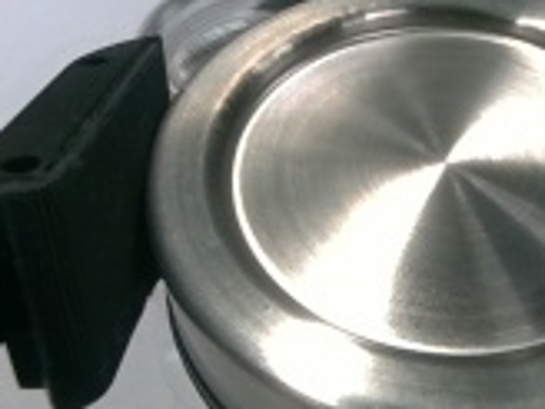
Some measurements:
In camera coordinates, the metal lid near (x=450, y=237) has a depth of 3.2 in.
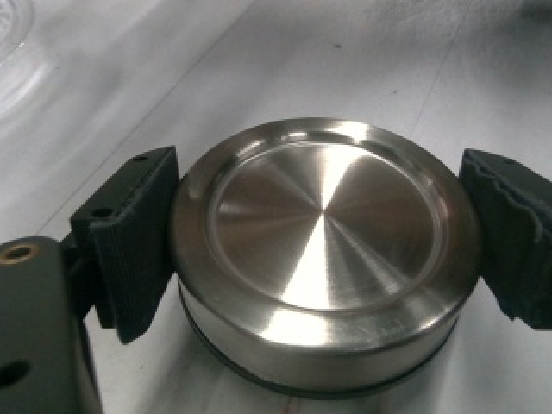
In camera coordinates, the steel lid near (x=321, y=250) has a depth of 3.1 in.
